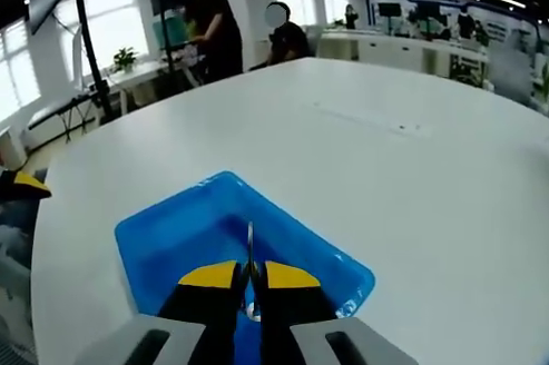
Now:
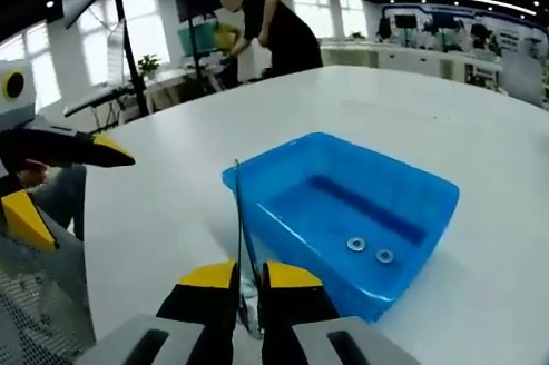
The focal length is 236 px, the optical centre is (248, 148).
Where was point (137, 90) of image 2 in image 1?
[101, 94]
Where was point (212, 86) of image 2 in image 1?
[188, 79]
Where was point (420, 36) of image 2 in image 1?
[404, 24]
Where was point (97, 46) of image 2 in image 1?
hidden
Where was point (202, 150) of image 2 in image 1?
[139, 173]
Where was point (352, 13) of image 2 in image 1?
[335, 1]
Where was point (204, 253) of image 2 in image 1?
[115, 298]
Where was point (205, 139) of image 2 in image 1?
[146, 158]
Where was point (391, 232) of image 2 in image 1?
hidden
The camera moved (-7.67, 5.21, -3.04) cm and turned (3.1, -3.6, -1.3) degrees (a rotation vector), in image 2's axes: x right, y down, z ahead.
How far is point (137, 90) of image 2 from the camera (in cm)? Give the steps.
Same point in image 1: (101, 94)
Lens distortion: too large to triangulate
Estimated depth: about 87.7 cm
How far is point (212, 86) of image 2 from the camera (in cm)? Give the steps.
Same point in image 1: (188, 79)
Lens distortion: small
Without the rotation = (188, 79) rotated by (-3.1, 3.6, 1.3) degrees = (206, 92)
Shift in x = 206 - 212 = -6 px, too small to triangulate
Estimated depth: about 231.8 cm
